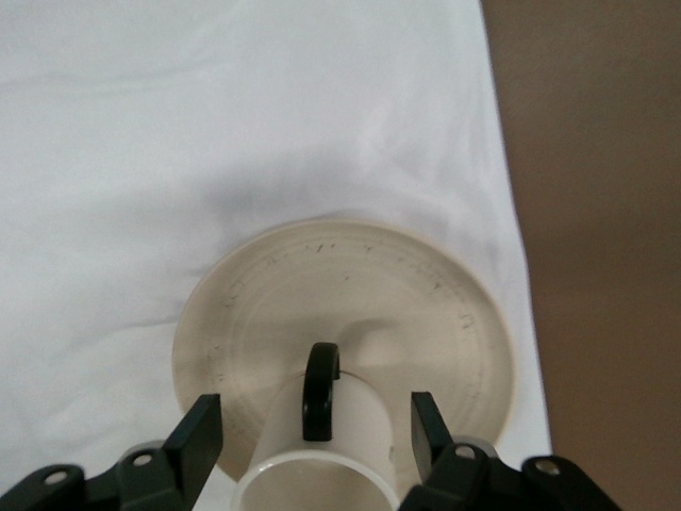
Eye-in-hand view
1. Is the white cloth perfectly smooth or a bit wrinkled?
A bit wrinkled
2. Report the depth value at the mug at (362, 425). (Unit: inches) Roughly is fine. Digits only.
10
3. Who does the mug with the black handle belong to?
I can't tell from the photo who owns the mug.
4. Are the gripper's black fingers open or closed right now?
Open, with the fingers apart
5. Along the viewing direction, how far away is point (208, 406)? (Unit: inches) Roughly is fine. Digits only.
5
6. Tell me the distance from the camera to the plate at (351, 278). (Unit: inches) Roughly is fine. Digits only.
11
